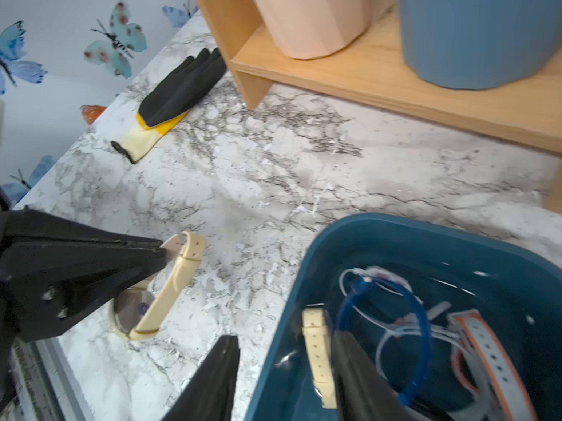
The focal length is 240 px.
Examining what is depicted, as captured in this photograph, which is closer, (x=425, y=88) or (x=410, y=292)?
(x=410, y=292)

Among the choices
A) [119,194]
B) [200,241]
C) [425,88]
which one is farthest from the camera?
[119,194]

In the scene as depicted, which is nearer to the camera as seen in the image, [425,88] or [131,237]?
[131,237]

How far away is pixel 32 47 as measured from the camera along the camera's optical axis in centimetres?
46.5

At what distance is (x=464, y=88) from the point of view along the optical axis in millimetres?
187

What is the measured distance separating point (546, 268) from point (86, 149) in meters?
0.650

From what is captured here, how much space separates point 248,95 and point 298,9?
0.160 meters

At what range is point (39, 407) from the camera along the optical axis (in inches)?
10.76

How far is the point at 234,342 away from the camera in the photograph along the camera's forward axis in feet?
0.301

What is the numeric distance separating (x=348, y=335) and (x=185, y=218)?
0.933 ft

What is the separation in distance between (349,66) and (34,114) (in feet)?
2.096

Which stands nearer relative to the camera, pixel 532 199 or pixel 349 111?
pixel 532 199

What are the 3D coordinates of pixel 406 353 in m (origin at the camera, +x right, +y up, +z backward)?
(0.099, -0.105, -0.195)

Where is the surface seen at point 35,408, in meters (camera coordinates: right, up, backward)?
(-0.280, -0.210, -0.273)

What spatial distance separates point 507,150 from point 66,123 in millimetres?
778

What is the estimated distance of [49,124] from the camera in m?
0.523

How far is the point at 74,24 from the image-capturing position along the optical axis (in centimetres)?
49.7

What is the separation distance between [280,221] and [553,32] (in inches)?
9.29

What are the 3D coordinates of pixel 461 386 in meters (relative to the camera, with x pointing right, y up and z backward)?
(0.128, -0.117, -0.176)

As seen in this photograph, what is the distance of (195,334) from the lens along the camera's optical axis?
25.5cm

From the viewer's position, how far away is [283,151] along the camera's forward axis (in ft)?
1.064

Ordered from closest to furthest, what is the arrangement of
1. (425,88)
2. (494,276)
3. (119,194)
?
(494,276) → (425,88) → (119,194)

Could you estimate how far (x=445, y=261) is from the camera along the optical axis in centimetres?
18.9
